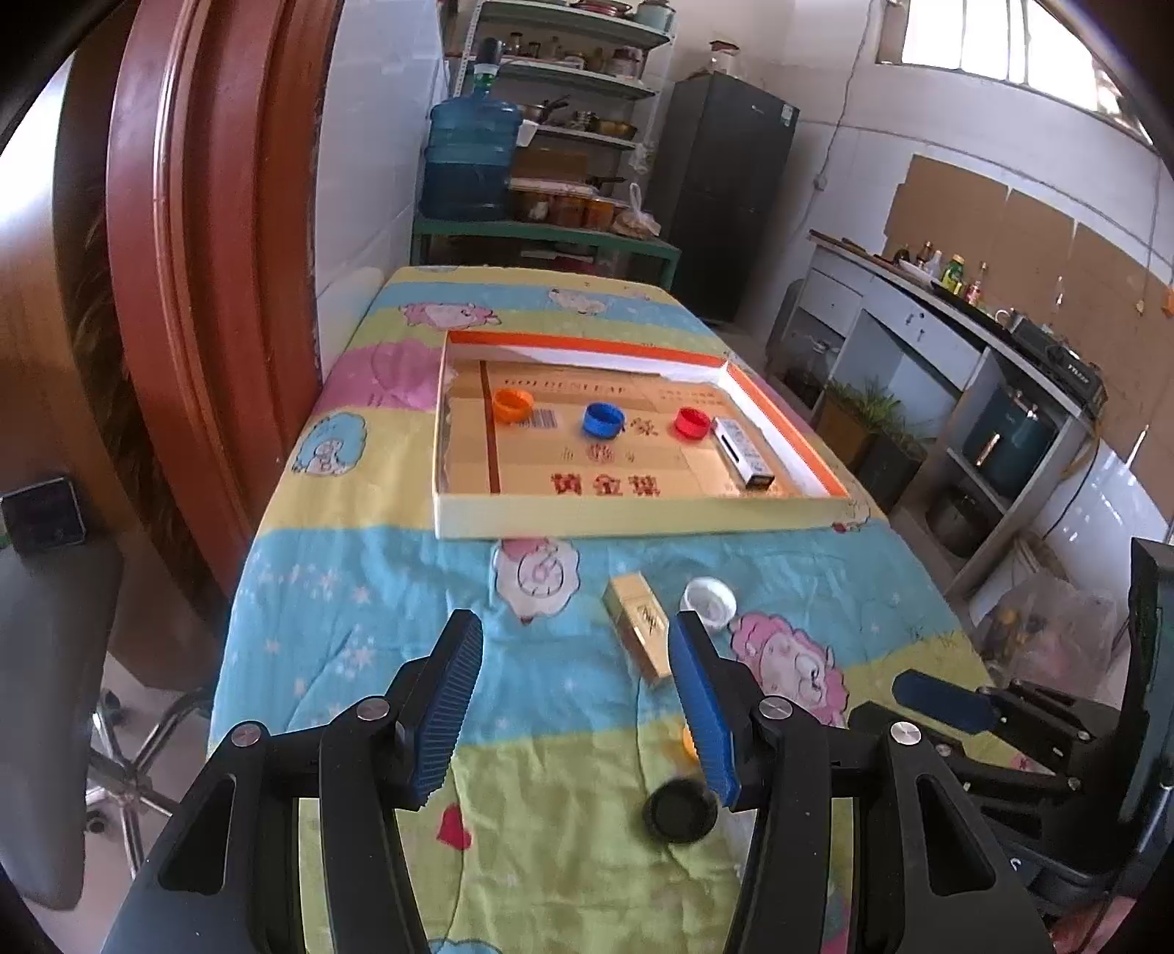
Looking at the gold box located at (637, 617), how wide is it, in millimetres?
approximately 26 millimetres
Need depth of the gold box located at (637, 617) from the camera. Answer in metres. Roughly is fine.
approximately 0.22 metres
